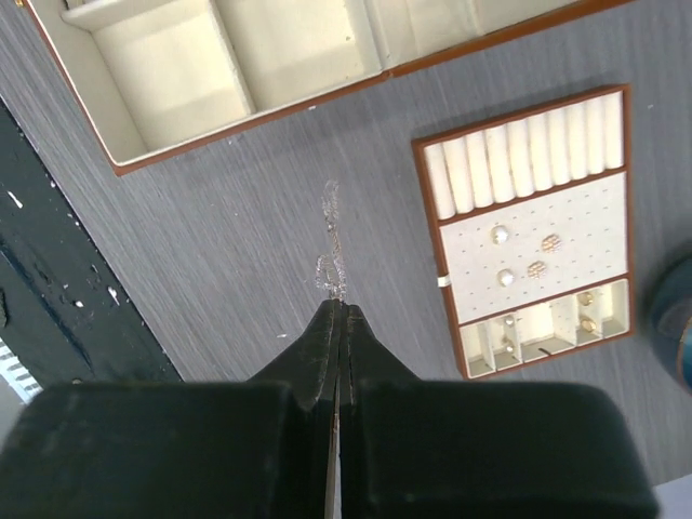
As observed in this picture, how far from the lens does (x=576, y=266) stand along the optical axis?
1.122 feet

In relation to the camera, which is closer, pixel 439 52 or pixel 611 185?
pixel 439 52

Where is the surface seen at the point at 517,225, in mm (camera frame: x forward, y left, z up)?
(324, -130, 26)

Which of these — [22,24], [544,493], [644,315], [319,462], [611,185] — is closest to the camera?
[544,493]

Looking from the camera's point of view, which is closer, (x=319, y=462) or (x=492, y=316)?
(x=319, y=462)

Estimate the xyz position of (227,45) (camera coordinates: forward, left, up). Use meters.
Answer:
(0.263, 0.075, 0.133)

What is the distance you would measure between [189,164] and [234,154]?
3.3 cm

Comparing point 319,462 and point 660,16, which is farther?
point 660,16

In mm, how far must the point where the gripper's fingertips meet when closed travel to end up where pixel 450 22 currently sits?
156

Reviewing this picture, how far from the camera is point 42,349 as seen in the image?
34.2 cm

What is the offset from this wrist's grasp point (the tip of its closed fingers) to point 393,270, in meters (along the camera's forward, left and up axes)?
(0.202, -0.040, 0.008)

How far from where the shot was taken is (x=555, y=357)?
37.3 centimetres

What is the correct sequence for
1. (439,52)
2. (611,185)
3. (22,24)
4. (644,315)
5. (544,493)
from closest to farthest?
(544,493), (439,52), (22,24), (611,185), (644,315)

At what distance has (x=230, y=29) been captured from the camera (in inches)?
10.79

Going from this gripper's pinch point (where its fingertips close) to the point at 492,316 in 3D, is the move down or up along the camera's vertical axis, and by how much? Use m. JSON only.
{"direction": "down", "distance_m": 0.029}

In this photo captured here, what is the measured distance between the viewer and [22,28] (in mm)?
266

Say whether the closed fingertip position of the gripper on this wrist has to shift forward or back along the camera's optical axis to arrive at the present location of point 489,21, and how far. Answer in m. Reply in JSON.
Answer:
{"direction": "forward", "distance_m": 0.036}

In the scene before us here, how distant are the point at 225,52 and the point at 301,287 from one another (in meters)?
0.179

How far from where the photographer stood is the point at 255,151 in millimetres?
307

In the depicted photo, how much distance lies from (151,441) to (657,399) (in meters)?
0.540

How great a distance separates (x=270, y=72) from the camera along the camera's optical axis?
0.936 ft

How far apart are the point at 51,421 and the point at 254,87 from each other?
0.289 meters

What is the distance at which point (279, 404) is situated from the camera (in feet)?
0.127

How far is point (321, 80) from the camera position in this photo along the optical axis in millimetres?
291

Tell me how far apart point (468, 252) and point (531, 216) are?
55 mm

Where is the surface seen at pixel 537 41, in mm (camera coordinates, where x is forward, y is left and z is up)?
(299, -136, 155)

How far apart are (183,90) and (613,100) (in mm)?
301
